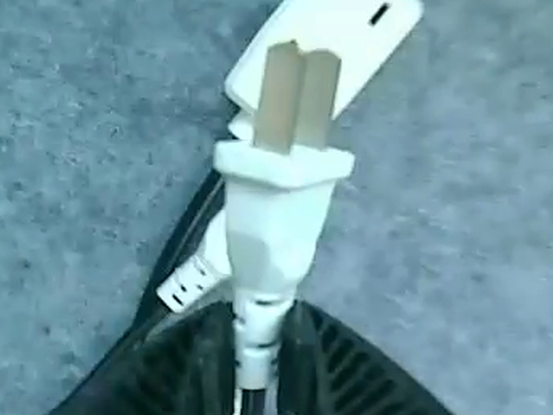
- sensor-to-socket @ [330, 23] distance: 17 cm.
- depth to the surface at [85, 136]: 20 cm.
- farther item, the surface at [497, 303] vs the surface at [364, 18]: The surface at [497, 303].
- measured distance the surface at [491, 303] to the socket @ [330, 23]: 9 cm.
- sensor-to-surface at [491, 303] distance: 20 cm.
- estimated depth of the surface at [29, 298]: 21 cm.
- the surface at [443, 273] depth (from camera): 20 cm.
